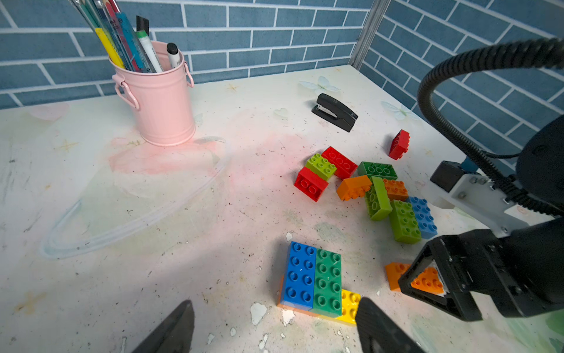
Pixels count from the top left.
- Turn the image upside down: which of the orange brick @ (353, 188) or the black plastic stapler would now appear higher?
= the orange brick
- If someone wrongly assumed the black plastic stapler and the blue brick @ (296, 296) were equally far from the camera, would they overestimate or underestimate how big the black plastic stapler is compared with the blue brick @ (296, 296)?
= underestimate
